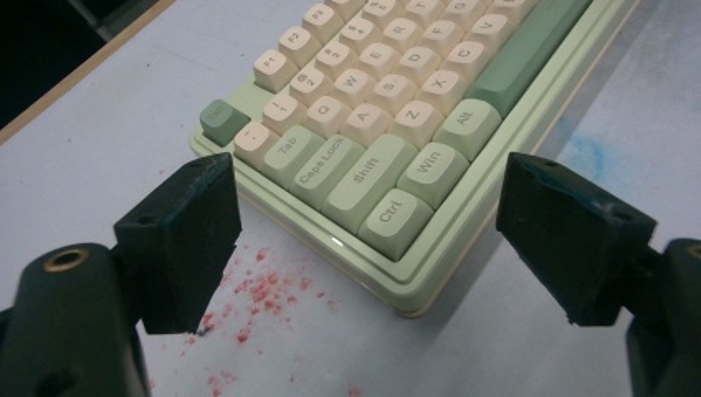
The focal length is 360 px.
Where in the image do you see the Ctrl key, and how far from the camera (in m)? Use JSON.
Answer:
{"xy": [395, 217], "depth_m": 0.121}

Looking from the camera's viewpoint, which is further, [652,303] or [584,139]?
[584,139]

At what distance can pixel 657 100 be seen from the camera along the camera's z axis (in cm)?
14.4

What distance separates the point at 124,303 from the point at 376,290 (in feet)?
0.273

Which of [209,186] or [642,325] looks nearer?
[642,325]

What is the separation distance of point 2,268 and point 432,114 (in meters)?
0.272

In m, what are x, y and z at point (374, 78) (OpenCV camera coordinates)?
(0.011, -0.055, 0.163)

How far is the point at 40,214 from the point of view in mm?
242

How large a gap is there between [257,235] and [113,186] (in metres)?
0.128

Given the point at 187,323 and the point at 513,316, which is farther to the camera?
the point at 513,316

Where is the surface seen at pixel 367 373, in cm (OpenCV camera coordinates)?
(0.6, 6.1, 12.5)

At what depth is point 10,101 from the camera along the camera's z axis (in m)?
1.314

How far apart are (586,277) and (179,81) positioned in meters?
0.295

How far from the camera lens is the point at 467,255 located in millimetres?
136

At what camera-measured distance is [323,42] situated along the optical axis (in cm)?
18.7

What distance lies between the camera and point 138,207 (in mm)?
76

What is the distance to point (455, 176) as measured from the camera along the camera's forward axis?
0.128 meters

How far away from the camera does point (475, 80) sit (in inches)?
5.78
